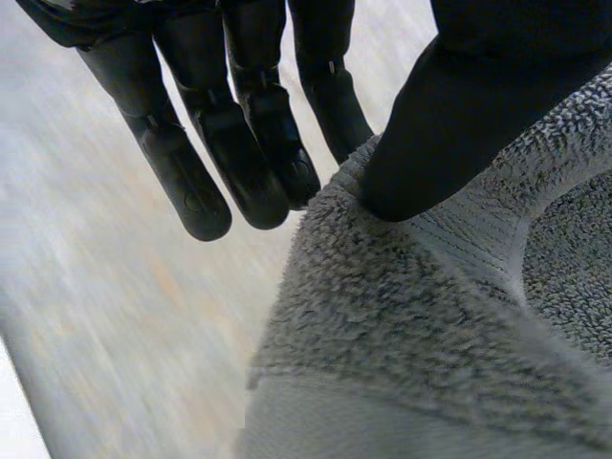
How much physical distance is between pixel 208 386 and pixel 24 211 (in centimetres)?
39.6

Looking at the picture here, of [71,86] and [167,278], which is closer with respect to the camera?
[167,278]

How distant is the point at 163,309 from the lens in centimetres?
52.1

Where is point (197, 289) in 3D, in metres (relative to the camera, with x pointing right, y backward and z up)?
(-0.154, -0.528, -0.080)

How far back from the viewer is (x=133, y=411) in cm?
47.9

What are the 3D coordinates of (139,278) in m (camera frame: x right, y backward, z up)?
(-0.241, -0.536, -0.066)

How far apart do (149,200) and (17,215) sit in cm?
20.6

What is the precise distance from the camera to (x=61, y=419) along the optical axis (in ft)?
1.571

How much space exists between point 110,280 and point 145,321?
8.5 centimetres

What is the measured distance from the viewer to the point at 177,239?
55.3cm

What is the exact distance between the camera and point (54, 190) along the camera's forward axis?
58.2 cm

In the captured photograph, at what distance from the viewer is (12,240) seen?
560 millimetres

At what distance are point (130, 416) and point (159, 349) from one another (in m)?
0.088

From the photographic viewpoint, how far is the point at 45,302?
1.740 feet

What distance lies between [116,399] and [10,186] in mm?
377

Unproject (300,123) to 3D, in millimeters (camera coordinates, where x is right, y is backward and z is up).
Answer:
(-10, -585, 170)

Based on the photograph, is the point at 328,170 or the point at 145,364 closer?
the point at 145,364

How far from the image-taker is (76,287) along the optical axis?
0.535 metres

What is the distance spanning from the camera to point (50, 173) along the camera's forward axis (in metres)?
0.592

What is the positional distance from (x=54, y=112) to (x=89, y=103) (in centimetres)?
6.1
